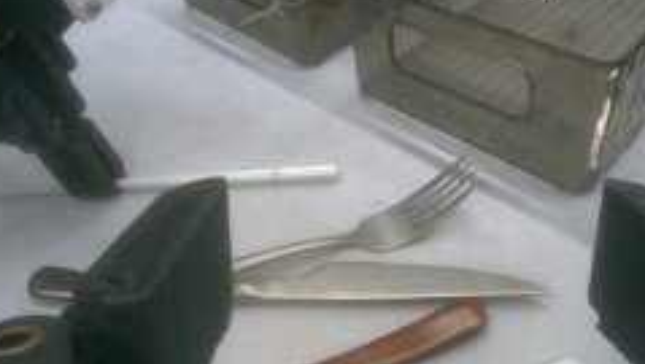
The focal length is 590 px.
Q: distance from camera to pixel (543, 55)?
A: Close to 24.1 cm.
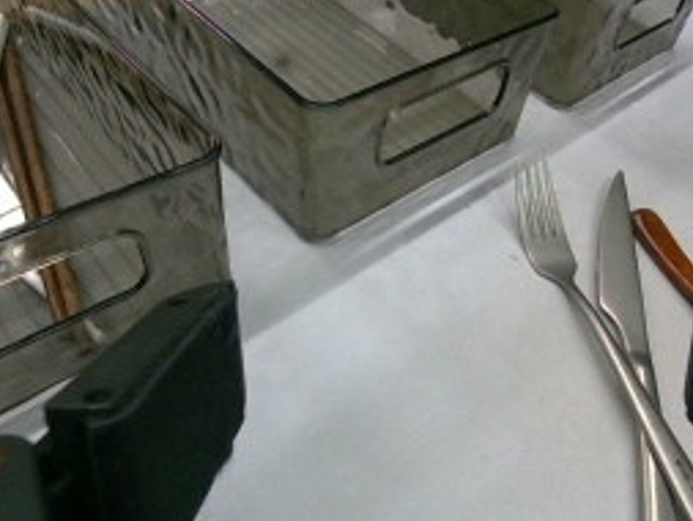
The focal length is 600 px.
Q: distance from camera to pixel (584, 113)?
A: Close to 36.1 cm.
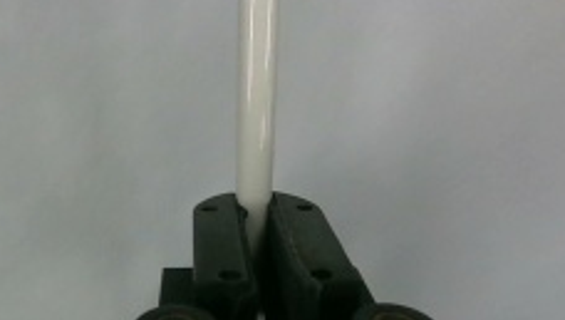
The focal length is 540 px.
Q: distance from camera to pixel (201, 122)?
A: Close to 14.2 cm.
